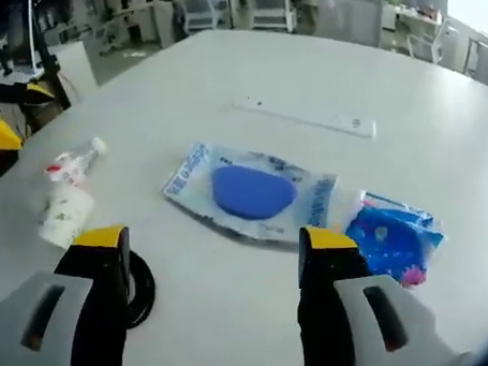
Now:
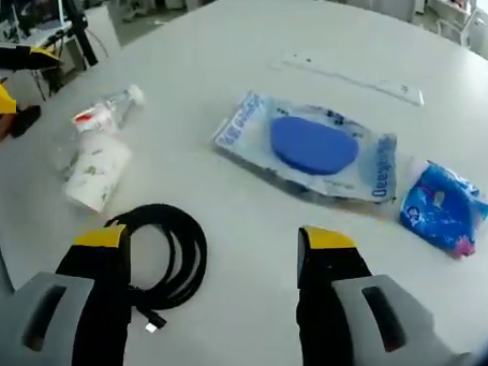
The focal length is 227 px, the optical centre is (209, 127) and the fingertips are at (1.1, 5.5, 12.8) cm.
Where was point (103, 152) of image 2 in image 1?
[69, 202]
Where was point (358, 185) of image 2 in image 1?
[290, 228]
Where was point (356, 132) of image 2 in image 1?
[296, 176]
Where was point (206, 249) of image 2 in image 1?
[154, 286]
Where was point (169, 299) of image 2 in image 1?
[131, 321]
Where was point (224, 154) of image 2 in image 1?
[172, 202]
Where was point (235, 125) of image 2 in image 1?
[181, 176]
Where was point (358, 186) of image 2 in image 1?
[290, 229]
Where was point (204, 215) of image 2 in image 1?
[153, 256]
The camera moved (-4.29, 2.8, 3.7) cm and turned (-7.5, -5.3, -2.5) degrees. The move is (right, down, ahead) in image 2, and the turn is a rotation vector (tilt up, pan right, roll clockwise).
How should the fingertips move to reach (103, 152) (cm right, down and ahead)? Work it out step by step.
Match in image 1: (69, 202)
Lens distortion: too large to triangulate
Depth ≈ 22.5 cm
Right of the camera ≈ -11.4 cm
Down from the camera ≈ 2.8 cm
From the fingertips = (right, down, depth) - fingertips = (-11.4, 2.8, 22.5) - (1.1, 5.5, 12.8) = (-12.5, -2.7, 9.7) cm
Between the fingers? no
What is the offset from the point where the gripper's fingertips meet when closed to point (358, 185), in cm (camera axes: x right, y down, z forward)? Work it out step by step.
Match in image 1: (290, 228)
Lens distortion: too large to triangulate
Depth ≈ 18.6 cm
Right of the camera ≈ 15.0 cm
Down from the camera ≈ 5.8 cm
From the fingertips = (right, down, depth) - fingertips = (15.0, 5.8, 18.6) - (1.1, 5.5, 12.8) = (13.9, 0.3, 5.8) cm
Between the fingers? no
